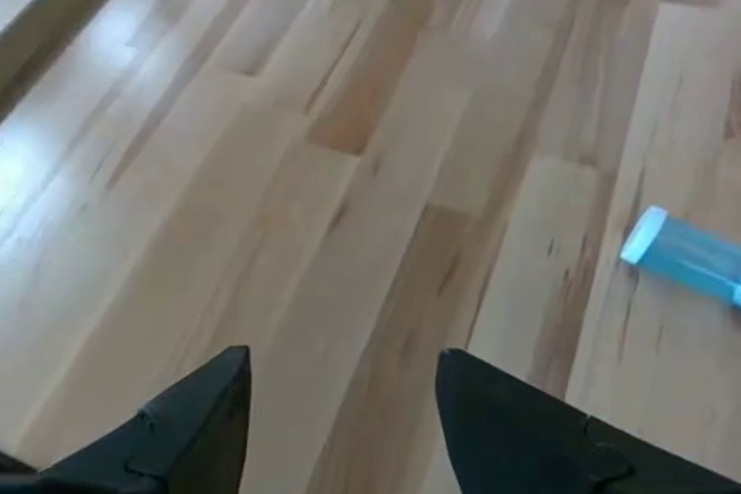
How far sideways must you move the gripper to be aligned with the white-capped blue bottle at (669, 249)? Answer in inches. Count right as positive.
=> +5.9
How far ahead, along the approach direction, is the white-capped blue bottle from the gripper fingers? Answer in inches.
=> 5.0
